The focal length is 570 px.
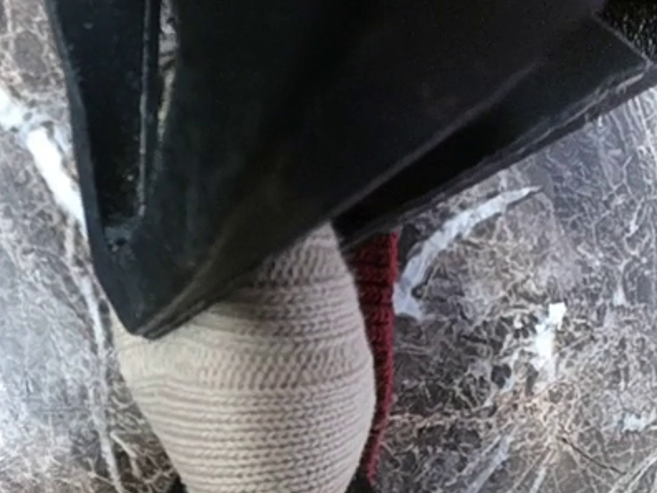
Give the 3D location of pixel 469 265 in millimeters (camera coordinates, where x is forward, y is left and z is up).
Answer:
(114, -29, -4)

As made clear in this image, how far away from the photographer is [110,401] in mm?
91

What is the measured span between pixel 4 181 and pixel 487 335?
9.8cm

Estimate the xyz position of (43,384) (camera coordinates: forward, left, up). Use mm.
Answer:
(87, 48, -25)

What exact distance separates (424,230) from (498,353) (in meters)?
0.033

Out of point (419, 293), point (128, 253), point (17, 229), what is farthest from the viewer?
point (419, 293)

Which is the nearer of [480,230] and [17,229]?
[17,229]

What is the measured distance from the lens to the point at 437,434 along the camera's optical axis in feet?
0.378

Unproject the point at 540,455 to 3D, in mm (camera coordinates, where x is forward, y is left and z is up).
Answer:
(127, -53, -51)

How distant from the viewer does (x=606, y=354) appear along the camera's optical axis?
13.2 centimetres

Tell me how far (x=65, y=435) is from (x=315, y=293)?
0.193ft

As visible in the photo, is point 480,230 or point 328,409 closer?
point 328,409

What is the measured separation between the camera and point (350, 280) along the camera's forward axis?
0.069 metres

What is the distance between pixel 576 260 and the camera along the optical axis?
12.5cm

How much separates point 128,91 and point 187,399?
36mm

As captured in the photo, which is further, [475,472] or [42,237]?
[475,472]

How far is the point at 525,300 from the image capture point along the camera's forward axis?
0.395ft

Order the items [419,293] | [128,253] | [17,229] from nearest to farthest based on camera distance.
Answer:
[128,253], [17,229], [419,293]

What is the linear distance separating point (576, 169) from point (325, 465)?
0.305 feet

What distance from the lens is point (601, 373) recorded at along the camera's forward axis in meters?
0.132

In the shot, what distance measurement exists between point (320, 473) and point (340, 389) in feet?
0.035

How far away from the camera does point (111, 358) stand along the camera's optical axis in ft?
0.299

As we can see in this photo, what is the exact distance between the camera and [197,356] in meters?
0.062
